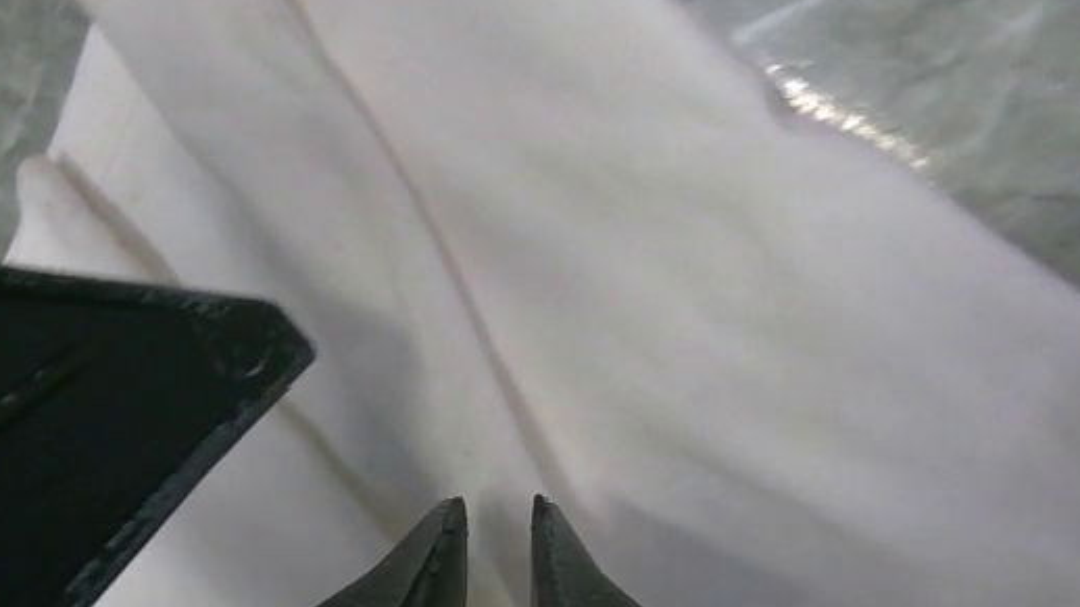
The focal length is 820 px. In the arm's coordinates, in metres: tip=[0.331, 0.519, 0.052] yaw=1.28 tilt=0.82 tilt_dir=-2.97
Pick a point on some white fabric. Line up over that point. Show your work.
White fabric: pixel (580, 272)
Going straight down, the gripper lands at: (550, 492)
Error right in the image ~ 0.006 m
Error up in the image ~ 0.045 m
Image right, in the arm's axes = (cos(yaw), sin(yaw)) = (cos(1.28), sin(1.28)) = (0.287, 0.958)
Image up, in the arm's axes = (-sin(yaw), cos(yaw)) = (-0.958, 0.287)
Move = error right * image right + error up * image up = 0.006 * (0.287, 0.958) + 0.045 * (-0.958, 0.287) = (-0.041, 0.019) m
New position = tip + move = (0.331, 0.519) + (-0.041, 0.019) = (0.290, 0.538) m
Distance to move = sqrt((-0.041)**2 + 0.019**2) = 0.045 m
Lined up before the move (within 0.02 m)? 0.045 >= 0.02, so no
